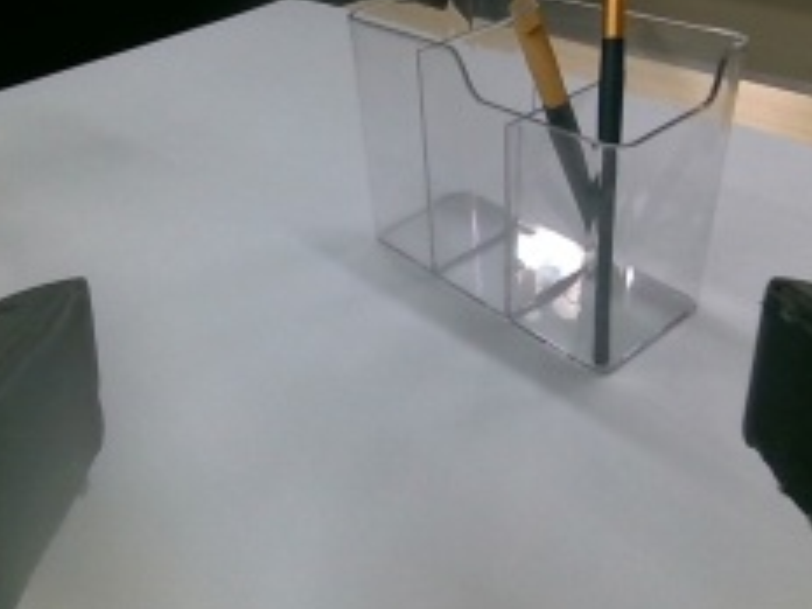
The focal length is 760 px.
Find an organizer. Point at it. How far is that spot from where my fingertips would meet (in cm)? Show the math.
Where the fingertips would meet: pixel (415, 309), depth ≈ 11.2 cm
Organizer: pixel (575, 253), depth ≈ 23.7 cm
Ahead = object depth - fingertip depth = 23.7 - 11.2 = 12.5 cm
Right of the fingertips ≈ 6.0 cm
Down from the fingertips ≈ -1.0 cm
Total distance = sqrt(ahead^2 + right^2 + down^2) = sqrt(12.5^2 + 6.0^2 + (-1.0)^2) = 13.9 cm
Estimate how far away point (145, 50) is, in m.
0.605
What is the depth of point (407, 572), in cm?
20.4
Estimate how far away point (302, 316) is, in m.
0.301
